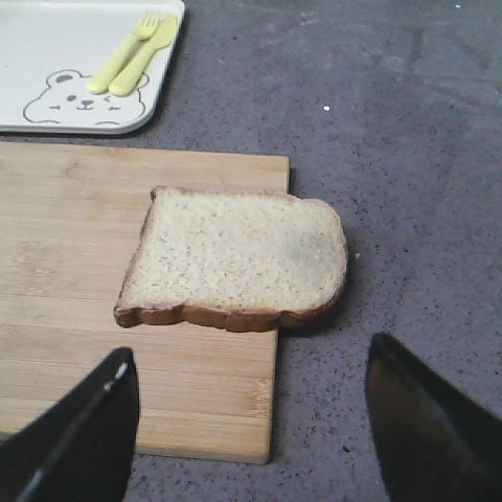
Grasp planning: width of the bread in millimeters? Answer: Roughly 134 mm
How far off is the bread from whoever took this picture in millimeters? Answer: Roughly 325 mm
